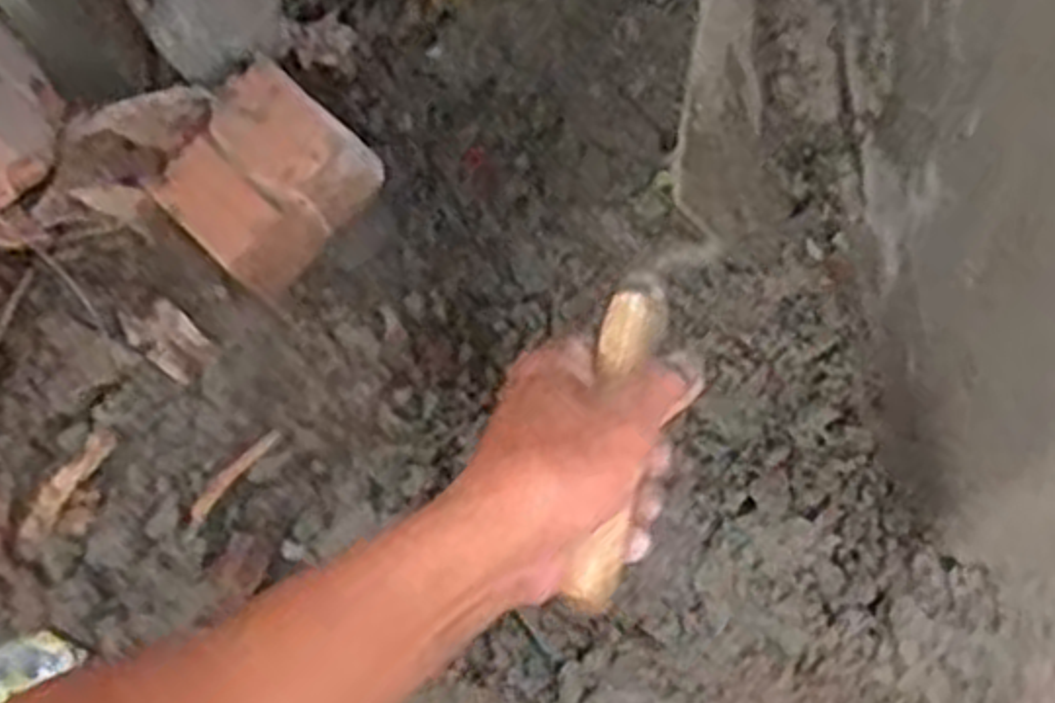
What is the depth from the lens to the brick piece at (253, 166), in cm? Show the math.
Edges: (327, 110), (200, 249)
Real size across the view ≈ 9.9 cm
Apparent size = √((327 - 200)² + (249 - 110)²) = 188 px
Focal length ≈ 1340 px
Distance = focal length · real size / apparent size = 1340 · 9.9 / 188 = 70.6 cm
